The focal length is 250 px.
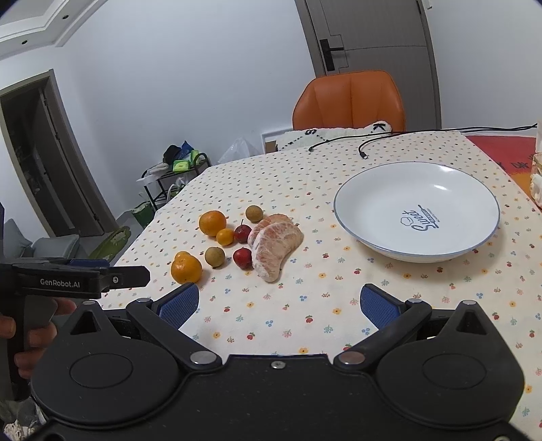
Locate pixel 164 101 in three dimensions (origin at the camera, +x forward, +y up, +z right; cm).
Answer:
(180.5, 102.8, -96.0)

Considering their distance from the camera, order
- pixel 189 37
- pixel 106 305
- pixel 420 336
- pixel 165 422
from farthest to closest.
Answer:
1. pixel 189 37
2. pixel 106 305
3. pixel 420 336
4. pixel 165 422

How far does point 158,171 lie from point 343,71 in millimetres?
1658

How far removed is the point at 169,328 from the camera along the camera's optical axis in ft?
0.225

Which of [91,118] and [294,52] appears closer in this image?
[294,52]

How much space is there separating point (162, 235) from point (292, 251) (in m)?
0.265

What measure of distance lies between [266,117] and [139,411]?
194.1 centimetres

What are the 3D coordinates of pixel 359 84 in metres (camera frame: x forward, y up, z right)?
(0.870, 0.559, 0.326)

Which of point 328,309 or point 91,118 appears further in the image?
point 91,118

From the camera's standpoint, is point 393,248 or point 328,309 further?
point 393,248

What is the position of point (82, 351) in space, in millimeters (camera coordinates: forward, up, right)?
(46, -34, -53)

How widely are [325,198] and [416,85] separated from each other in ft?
5.431

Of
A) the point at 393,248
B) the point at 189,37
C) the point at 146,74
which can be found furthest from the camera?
the point at 146,74

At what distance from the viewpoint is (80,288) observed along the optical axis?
5.14 inches

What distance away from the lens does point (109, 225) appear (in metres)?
2.475

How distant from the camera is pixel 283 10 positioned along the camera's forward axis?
1.277 m

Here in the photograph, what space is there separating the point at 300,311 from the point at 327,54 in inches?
68.59

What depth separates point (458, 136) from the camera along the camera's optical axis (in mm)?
475

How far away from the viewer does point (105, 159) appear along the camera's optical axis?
2.231 metres

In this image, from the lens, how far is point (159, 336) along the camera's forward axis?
2.49 inches

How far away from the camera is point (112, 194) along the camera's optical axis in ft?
8.009

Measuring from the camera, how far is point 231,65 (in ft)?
5.181

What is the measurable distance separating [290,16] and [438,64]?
1.069m
